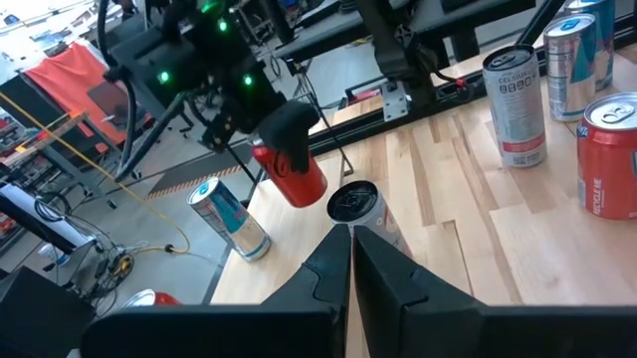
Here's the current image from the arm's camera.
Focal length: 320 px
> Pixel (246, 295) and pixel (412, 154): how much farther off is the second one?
It's 132 millimeters deeper.
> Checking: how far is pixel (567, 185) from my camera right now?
Somewhere near 391 millimeters.
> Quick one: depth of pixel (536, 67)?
Maybe 373 millimeters.
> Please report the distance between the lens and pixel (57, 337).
Estimated at 1932 millimeters.
